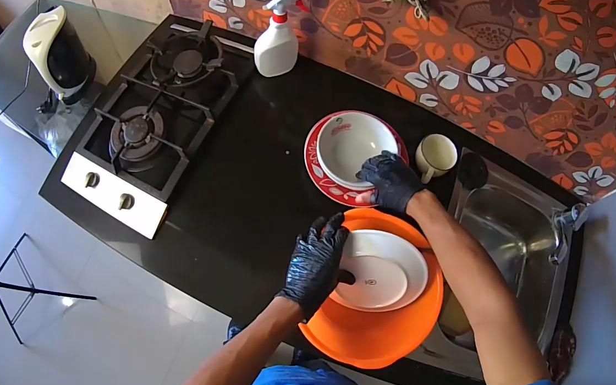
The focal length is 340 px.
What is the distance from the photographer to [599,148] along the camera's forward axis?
0.579m

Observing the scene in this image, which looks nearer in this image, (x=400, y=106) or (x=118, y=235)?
(x=118, y=235)

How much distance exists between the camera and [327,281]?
1.620ft

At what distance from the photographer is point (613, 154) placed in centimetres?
56.2

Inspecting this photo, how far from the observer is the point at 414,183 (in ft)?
1.863

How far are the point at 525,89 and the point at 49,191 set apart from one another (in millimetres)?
1108

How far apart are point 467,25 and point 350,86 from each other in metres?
0.374

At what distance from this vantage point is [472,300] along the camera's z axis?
1.204ft

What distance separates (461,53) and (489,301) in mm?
490

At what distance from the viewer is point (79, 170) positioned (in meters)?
0.648

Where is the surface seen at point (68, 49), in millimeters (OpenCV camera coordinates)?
(-682, -406, 721)

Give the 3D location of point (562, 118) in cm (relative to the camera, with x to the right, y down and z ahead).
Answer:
(56.8, -16.2, 58.5)

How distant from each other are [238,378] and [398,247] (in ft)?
0.998

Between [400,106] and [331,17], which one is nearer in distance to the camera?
[331,17]

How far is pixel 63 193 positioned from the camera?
643 mm

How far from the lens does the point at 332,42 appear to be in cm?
73.6

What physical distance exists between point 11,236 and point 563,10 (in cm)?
223.2

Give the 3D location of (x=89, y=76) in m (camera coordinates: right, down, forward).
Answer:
(-0.639, -0.337, 0.800)

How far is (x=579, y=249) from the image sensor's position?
2.323ft

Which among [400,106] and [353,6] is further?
[400,106]

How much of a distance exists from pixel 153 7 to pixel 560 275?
4.457 feet
